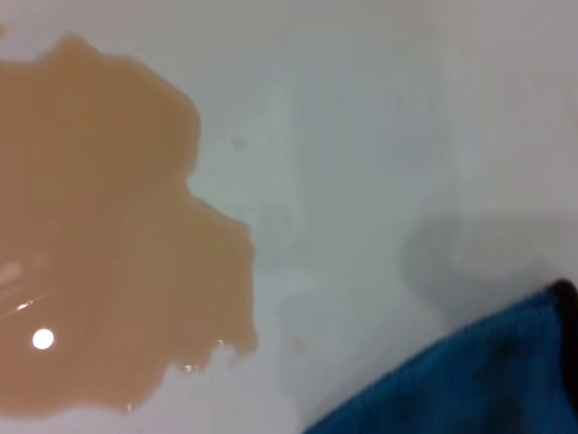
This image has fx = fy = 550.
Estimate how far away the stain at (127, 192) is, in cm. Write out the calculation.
Physical span ≈ 11.5 cm
Edge pixels: (127, 59), (127, 405)
Span in pixels = 405 − 59 = 346 px
Depth = focal length × physical span ÷ span in pixels = 550 × 11.5 ÷ 346 = 18.3 cm
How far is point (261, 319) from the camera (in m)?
0.184
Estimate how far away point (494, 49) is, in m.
0.206
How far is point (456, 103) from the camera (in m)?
0.201
